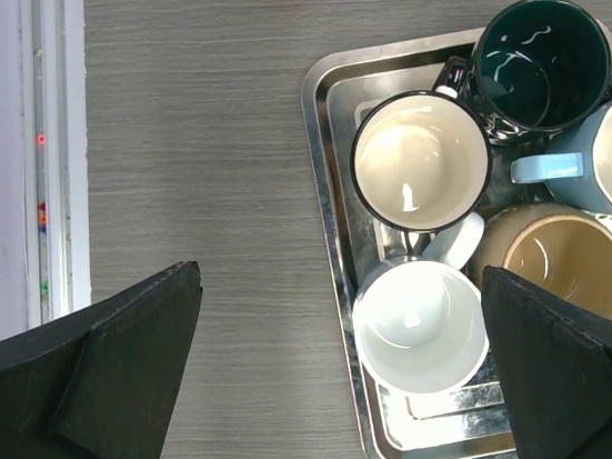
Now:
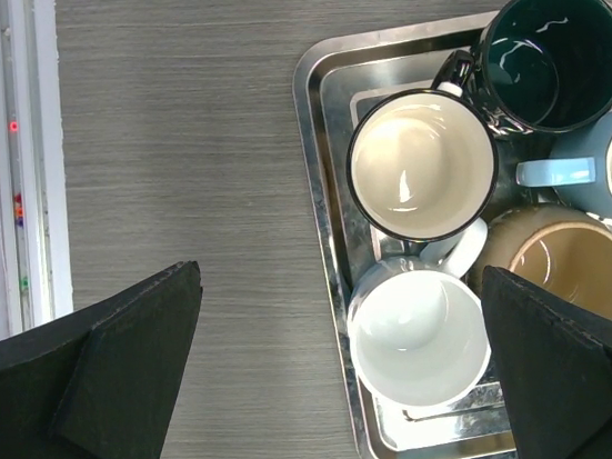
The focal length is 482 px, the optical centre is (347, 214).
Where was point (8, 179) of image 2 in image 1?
[33, 188]
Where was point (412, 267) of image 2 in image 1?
[414, 259]
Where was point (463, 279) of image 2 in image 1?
[463, 271]
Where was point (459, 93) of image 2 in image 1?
[454, 95]
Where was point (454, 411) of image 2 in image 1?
[459, 410]
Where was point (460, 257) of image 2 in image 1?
[458, 250]
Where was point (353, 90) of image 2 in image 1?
[357, 100]
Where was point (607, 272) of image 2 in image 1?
[600, 265]
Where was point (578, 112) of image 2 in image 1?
[568, 114]
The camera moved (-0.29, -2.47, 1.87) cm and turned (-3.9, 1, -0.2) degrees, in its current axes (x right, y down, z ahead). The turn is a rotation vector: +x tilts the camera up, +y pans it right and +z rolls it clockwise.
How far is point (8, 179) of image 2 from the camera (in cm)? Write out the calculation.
Same point in image 1: (33, 188)
Lens distortion: small
Corrected for the turn = (33, 188) rotated by (3.9, -1, 0.2) degrees = (19, 153)
Parallax in y = 153 - 179 = -26 px
Pixels from centre = 153 - 214 = -61 px
Depth = (focal length · move down - pixels from centre · move ahead) / parallax = (482 · (-2.47) - (-61) · 1.87) / (-26) = (-1190.54 - (-114.07)) / (-26) = -1076.47 / (-26) = 41.4 cm
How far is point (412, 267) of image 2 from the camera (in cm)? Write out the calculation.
Same point in image 1: (414, 259)
Lens distortion: small
Corrected for the turn = (414, 259) rotated by (3.9, -1, 0.2) degrees = (405, 226)
Parallax in y = 226 - 267 = -41 px
Pixels from centre = 226 - 214 = 12 px
Depth = (focal length · move down - pixels from centre · move ahead) / parallax = (482 · (-2.47) - 12 · 1.87) / (-41) = (-1190.54 - 22.44) / (-41) = -1212.98 / (-41) = 29.6 cm
